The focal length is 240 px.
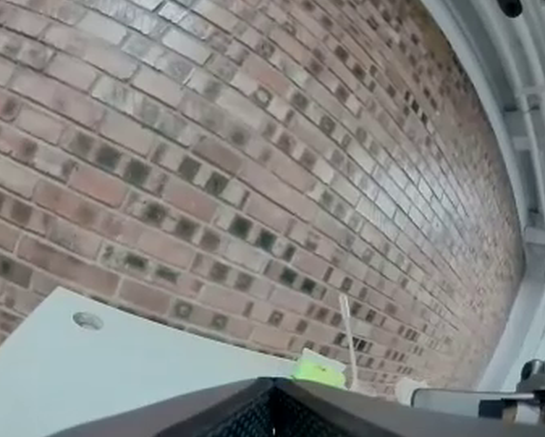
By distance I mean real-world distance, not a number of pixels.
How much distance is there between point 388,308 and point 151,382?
0.869 metres

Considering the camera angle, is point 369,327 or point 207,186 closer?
point 207,186

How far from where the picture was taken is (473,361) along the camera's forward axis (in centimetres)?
160.0

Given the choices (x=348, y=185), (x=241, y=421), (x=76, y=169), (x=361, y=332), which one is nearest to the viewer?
(x=241, y=421)

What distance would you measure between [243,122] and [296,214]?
0.265m

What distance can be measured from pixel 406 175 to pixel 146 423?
3.211 feet

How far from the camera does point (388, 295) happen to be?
2.799 ft

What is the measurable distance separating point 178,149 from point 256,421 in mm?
524

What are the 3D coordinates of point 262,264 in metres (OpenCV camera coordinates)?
(-0.025, 0.117, 0.611)

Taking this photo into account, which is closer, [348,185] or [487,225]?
[348,185]

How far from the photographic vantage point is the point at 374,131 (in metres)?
0.755

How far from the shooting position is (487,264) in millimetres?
1385

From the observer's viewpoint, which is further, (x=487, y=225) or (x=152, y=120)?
(x=487, y=225)

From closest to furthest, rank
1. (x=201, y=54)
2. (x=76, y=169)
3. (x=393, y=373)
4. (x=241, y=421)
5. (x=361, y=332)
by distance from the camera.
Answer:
(x=241, y=421) → (x=76, y=169) → (x=201, y=54) → (x=361, y=332) → (x=393, y=373)

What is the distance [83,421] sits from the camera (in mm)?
167

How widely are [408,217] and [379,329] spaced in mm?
449

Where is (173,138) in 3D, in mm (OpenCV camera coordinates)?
(-208, -175, 499)

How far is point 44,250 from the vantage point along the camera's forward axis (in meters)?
0.388

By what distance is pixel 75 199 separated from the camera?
41.6cm

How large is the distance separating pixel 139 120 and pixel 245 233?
1.126 ft

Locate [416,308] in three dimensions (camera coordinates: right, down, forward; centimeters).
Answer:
(65.8, 39.0, 96.5)

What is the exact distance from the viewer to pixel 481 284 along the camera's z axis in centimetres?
135.9

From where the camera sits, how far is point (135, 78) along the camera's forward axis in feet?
1.483
